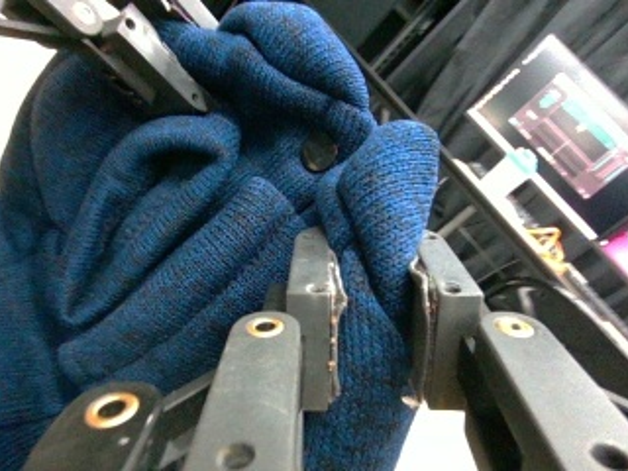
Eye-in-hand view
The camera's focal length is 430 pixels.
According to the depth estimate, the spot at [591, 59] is 165.7 cm from the camera.
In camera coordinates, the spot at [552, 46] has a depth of 136.4 cm.
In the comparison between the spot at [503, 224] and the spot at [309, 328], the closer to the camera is the spot at [309, 328].
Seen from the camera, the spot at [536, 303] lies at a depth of 98.9 cm.
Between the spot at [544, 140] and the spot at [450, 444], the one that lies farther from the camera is the spot at [544, 140].
